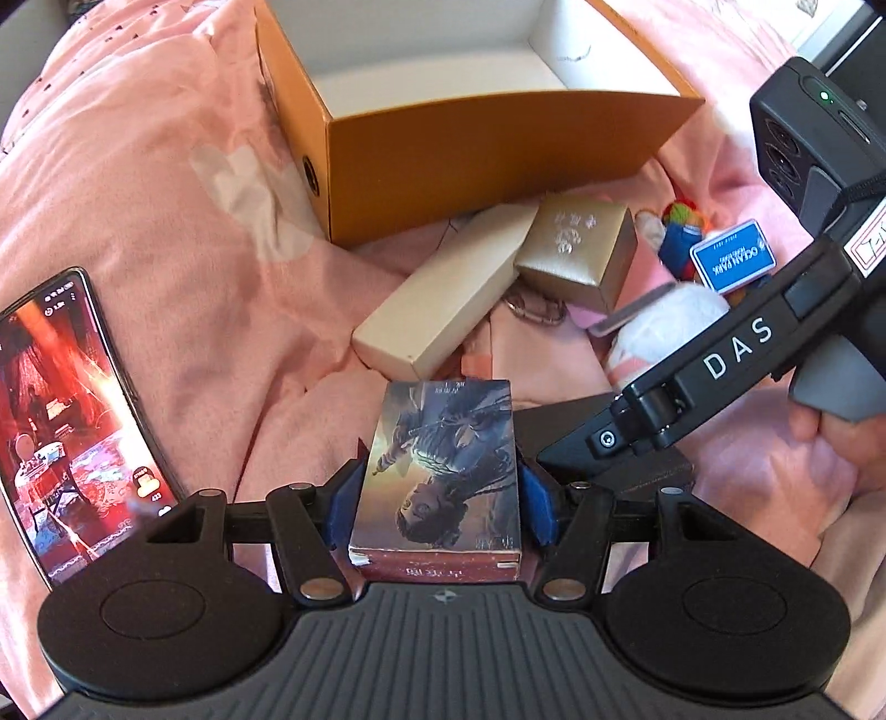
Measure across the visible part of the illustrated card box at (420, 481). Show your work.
Physical span: about 5.1 cm
Edges: (364, 481), (517, 481)
Apparent span = 517 - 364 = 153 px
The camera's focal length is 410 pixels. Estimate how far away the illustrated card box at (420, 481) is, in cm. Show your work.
Depth = focal length * physical span / apparent span = 410 * 5.1 / 153 = 13.7 cm
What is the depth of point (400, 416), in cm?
15.8
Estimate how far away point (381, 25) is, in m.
0.28
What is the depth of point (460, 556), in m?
0.11
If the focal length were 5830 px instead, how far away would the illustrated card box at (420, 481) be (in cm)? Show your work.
Depth = focal length * physical span / apparent span = 5830 * 5.1 / 153 = 194.3 cm
